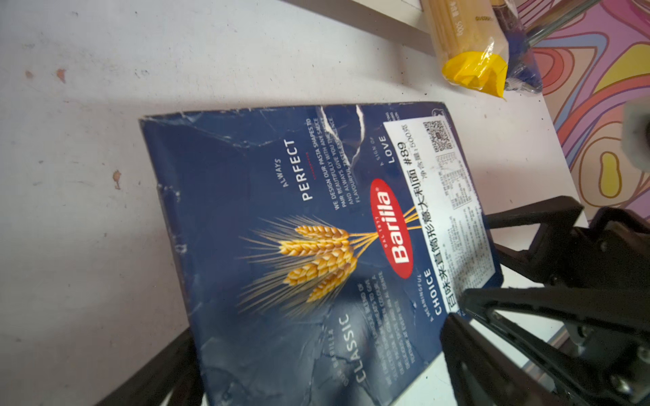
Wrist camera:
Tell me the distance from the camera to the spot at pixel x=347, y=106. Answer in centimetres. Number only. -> 13
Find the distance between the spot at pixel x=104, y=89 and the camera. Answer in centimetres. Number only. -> 13
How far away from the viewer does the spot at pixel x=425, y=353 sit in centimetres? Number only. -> 11
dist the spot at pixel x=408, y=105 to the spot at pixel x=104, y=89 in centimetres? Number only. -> 19
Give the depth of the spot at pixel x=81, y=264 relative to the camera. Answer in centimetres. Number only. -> 12
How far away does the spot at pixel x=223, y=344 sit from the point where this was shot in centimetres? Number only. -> 8
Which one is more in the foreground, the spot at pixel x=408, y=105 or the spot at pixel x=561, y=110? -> spot at pixel x=408, y=105
